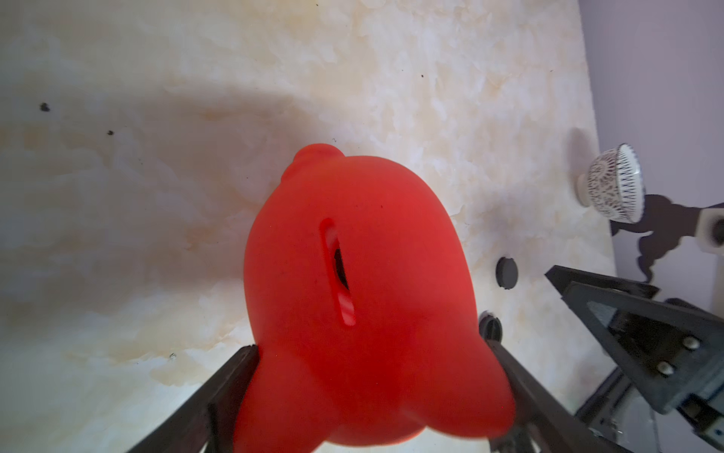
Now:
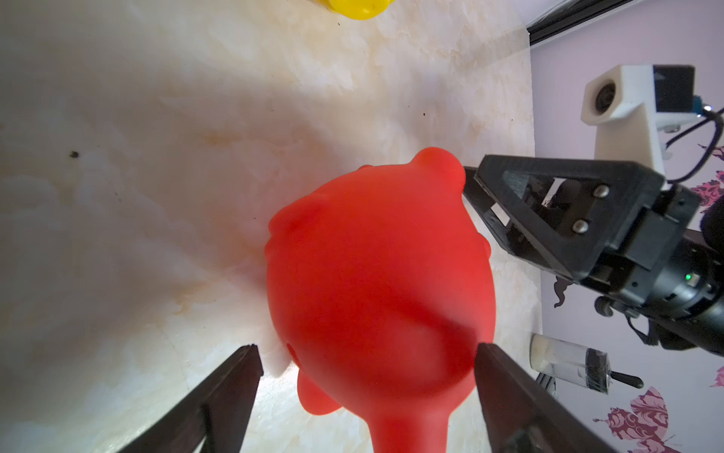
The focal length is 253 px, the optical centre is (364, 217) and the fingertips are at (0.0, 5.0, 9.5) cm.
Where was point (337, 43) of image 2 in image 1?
[317, 22]
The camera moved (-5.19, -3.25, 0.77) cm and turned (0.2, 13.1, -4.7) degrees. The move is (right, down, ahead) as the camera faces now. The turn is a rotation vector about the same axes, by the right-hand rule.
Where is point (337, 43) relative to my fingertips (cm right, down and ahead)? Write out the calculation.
In image 1: (317, 22)
Lens distortion: small
Corrected for the turn = (317, 22) rotated by (-0.2, -13.1, 4.7) degrees = (271, 5)
Disparity in x = 271 - 337 = -66 px
Pixels from centre = 271 - 364 = -93 px
Depth = (focal length * move right - pixels from centre * move ahead) / disparity = (253 * (-5.19) - (-93) * 0.77) / (-66) = (-1313.07 - (-71.61)) / (-66) = -1241.46 / (-66) = 18.8 cm
Right of the camera: about -2.0 cm
Down from the camera: about -12.1 cm
Offset = (right, down, depth) - fingertips = (-2.0, -12.1, 18.8) - (0.0, 5.0, 9.5) = (-2.0, -17.1, 9.3) cm
Would closing now pinch that exact spot? no
